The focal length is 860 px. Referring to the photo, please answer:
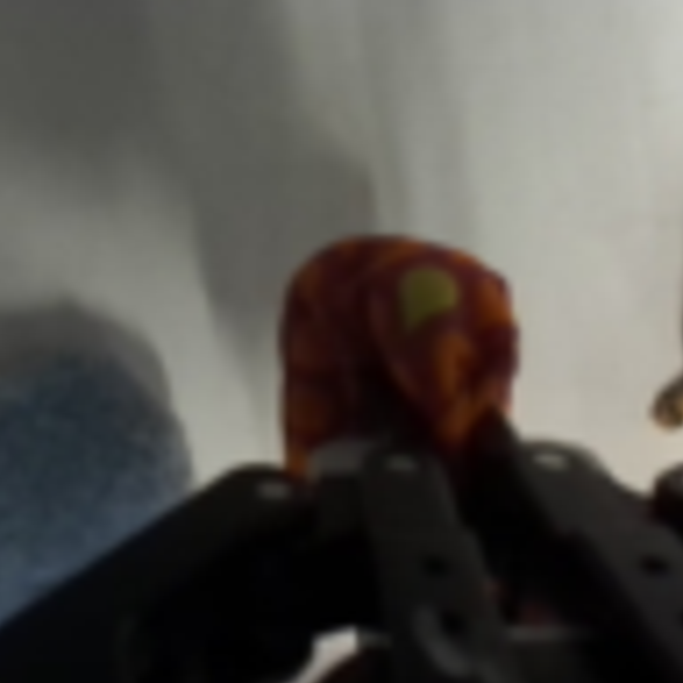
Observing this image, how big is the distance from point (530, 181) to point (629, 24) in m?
0.049

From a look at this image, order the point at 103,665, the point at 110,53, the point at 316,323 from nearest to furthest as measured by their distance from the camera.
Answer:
the point at 103,665
the point at 316,323
the point at 110,53

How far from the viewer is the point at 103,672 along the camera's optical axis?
8.3 cm

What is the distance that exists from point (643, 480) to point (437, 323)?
0.166 m

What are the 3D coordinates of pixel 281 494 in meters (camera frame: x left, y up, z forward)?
(0.008, -0.020, 0.115)

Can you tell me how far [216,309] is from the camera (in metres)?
0.227

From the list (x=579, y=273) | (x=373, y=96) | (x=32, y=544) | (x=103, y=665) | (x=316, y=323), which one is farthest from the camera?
(x=579, y=273)

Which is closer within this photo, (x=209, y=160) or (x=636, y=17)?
(x=209, y=160)

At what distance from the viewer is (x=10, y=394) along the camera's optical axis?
18.8cm

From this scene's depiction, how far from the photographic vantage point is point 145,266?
218 millimetres

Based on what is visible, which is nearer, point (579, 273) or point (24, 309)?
point (24, 309)

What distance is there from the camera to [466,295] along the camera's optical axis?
15.0cm

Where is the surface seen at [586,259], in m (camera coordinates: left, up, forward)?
(-0.070, 0.024, 0.253)

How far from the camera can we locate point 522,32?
22.6 centimetres

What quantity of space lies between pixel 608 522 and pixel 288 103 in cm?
14.5

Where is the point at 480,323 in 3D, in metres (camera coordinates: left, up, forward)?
(-0.023, 0.003, 0.148)

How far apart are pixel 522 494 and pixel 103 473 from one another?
102 mm

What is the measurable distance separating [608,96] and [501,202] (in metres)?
0.041

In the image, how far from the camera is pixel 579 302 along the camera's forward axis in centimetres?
25.7

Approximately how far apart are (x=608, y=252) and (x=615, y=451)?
6.5 centimetres

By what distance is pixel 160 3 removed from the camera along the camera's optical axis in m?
0.199

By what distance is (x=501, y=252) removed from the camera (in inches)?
9.64
